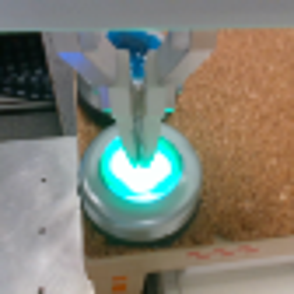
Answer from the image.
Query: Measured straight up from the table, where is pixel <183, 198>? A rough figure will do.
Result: 4 cm
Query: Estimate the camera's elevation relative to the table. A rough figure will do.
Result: 21 cm
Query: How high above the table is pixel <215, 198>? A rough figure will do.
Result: 0 cm
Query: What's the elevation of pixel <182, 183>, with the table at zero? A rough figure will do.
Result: 4 cm
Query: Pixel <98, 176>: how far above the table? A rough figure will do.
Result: 4 cm
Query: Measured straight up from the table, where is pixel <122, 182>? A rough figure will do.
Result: 4 cm
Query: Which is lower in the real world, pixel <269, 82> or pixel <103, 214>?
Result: Pixel <269, 82>
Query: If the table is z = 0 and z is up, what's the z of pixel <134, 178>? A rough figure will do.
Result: 4 cm
